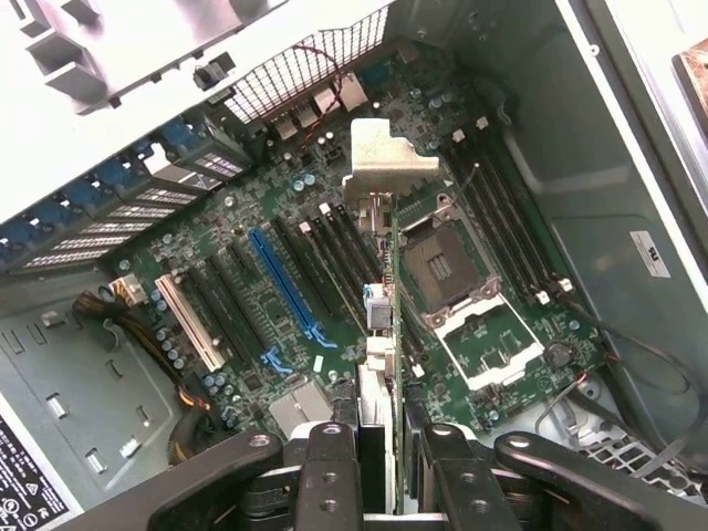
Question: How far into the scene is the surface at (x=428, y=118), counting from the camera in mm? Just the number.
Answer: 343

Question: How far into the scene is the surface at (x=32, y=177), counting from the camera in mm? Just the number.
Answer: 198

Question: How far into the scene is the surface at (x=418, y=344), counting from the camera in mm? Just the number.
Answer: 357

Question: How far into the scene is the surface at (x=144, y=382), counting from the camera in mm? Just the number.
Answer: 325

